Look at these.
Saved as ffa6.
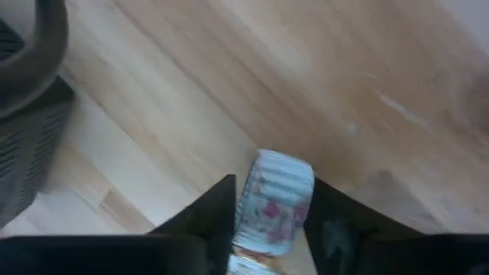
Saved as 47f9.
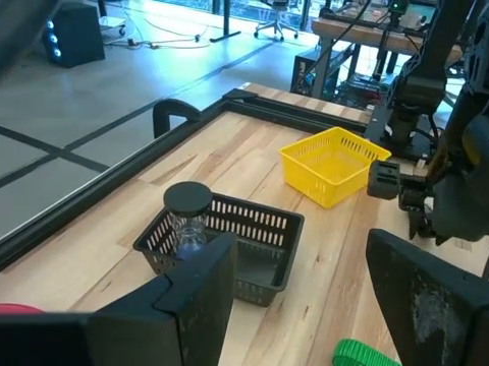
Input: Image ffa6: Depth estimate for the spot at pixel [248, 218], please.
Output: 9 cm.
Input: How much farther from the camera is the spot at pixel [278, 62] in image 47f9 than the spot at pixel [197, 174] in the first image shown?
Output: 378 cm.
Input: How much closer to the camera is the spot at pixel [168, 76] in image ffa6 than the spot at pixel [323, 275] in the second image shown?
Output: 27 cm.
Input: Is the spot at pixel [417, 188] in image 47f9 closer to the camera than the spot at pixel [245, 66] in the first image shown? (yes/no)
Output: No.
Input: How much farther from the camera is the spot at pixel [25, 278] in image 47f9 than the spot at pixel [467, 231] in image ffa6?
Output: 27 cm.
